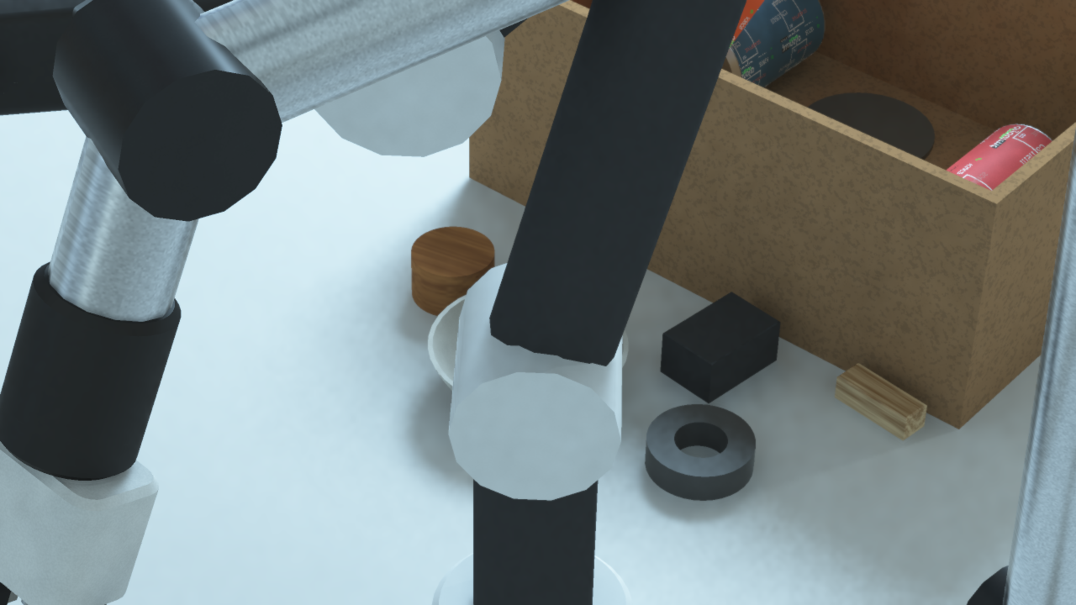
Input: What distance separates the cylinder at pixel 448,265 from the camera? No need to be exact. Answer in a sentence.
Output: Along the camera's viewing axis, the cylinder at pixel 448,265 is 5 ft out.
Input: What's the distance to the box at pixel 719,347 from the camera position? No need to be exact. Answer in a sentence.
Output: The range from the camera to the box at pixel 719,347 is 5 ft.
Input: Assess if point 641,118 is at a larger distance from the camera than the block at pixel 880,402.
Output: no
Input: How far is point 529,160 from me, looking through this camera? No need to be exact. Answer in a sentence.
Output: In this image, the depth of point 529,160 is roughly 5 ft.
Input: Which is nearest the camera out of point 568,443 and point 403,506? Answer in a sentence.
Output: Between point 568,443 and point 403,506, the one more in the foreground is point 568,443.
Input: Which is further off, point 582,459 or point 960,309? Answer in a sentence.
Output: In terms of distance to the camera, between point 582,459 and point 960,309 the larger belongs to point 960,309.
